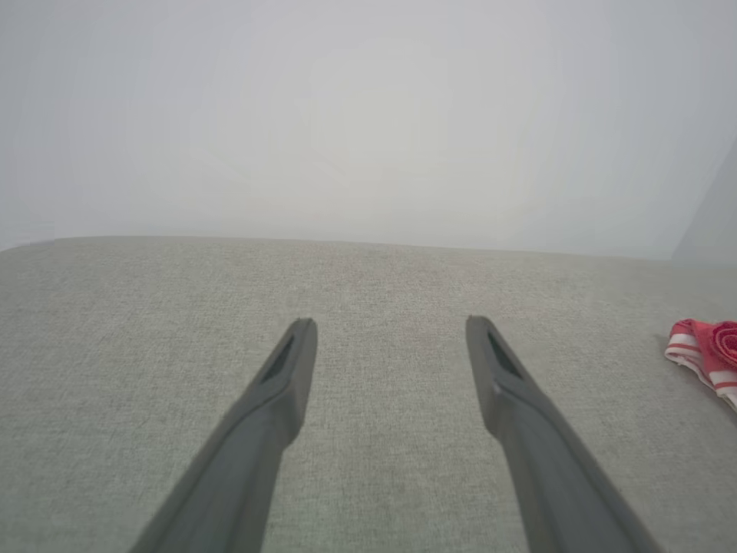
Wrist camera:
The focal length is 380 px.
<question>How far away from the viewer does the surface at <432, 262> sit in centimetres? Format: JSON</question>
<answer>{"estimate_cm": 36.9}</answer>
<question>Is the surface at <133, 104> at less than 81 centimeters from the camera? Format: JSON</question>
<answer>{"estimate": true}</answer>
<question>How far back from the lens is the surface at <205, 163> in centimetres? Format: JSON</question>
<answer>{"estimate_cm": 52.5}</answer>
<question>please estimate depth for the surface at <318, 91>
Use centimetres. Format: JSON</question>
<answer>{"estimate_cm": 48.8}</answer>
<question>What is the depth value of the surface at <56, 371> in centimetres? Format: JSON</question>
<answer>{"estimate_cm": 23.9}</answer>
